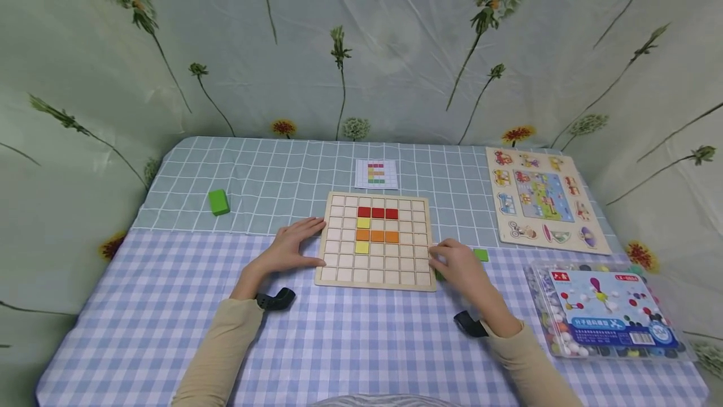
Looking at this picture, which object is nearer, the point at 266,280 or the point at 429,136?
the point at 266,280

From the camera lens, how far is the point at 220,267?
1.602 feet

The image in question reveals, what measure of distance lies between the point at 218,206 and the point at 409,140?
0.512m

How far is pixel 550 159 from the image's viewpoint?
673mm

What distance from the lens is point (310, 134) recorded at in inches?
28.17

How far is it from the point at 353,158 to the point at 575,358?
0.586m

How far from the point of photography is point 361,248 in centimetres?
51.5

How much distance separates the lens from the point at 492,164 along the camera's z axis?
659mm

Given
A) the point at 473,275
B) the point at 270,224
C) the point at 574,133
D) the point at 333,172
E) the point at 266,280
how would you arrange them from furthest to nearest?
the point at 574,133 → the point at 333,172 → the point at 270,224 → the point at 266,280 → the point at 473,275

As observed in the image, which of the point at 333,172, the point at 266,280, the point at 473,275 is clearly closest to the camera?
the point at 473,275

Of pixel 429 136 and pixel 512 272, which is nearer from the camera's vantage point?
pixel 512 272

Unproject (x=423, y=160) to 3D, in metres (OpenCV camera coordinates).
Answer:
(0.147, -0.119, 0.663)

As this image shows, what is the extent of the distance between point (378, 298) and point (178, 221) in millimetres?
433

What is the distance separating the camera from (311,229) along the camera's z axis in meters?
0.508

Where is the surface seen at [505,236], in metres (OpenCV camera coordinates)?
(0.291, 0.076, 0.549)

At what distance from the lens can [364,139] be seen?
721 mm

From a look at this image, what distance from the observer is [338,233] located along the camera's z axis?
0.535 m

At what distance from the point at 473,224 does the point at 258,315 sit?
450 mm

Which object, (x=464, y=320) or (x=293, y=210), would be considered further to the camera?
(x=293, y=210)

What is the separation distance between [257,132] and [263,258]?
1.391 feet

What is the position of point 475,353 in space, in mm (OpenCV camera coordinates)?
(178, 269, 428)

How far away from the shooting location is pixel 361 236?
0.531 m

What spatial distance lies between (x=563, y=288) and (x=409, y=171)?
1.274ft
